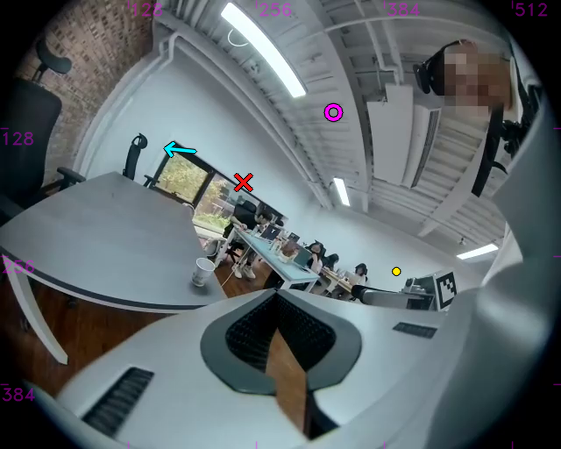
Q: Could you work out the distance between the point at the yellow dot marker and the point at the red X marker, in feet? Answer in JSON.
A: {"answer_ft": 13.5}
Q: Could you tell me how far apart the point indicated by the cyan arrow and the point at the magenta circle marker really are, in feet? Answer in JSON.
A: {"answer_ft": 8.0}
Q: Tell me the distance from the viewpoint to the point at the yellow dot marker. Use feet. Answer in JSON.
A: {"answer_ft": 8.2}
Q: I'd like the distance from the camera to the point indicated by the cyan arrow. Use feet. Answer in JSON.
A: {"answer_ft": 4.6}
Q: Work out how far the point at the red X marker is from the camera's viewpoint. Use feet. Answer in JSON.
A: {"answer_ft": 8.3}
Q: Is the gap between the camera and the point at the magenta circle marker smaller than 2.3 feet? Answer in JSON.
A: {"answer": false}
